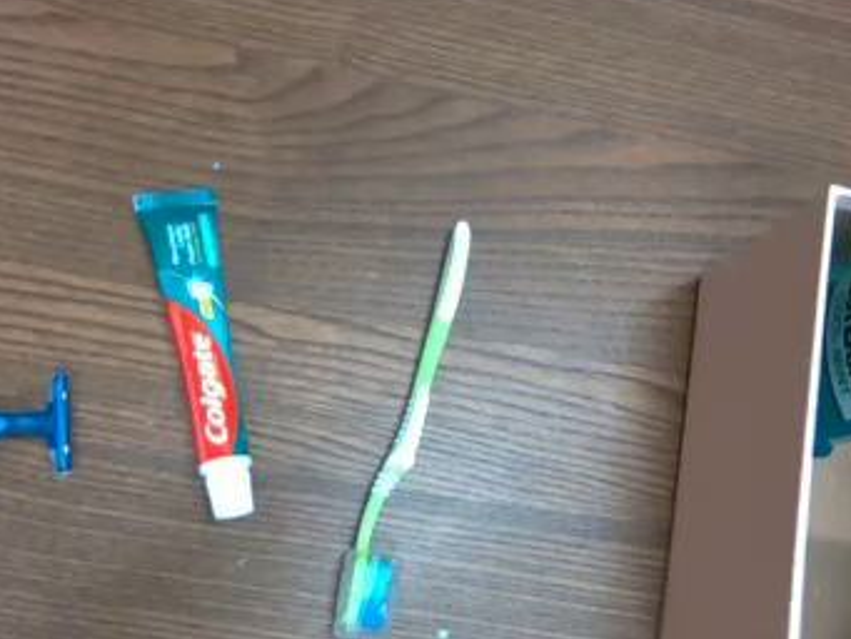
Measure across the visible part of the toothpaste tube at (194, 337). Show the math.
Real span: about 14.3 cm
Endpoints: (174, 192), (220, 519)
Apparent span = sqrt((220 - 174)^2 + (519 - 192)^2) = 330 px
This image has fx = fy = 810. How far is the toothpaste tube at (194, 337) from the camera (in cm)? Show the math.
Distance = focal length * real span / apparent span = 810 * 14.3 / 330 = 35.1 cm
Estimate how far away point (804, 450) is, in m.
0.276
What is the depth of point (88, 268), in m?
0.349
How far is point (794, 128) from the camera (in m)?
0.418
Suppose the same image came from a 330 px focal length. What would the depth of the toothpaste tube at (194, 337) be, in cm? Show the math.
Distance = focal length * real span / apparent span = 330 * 14.3 / 330 = 14.3 cm
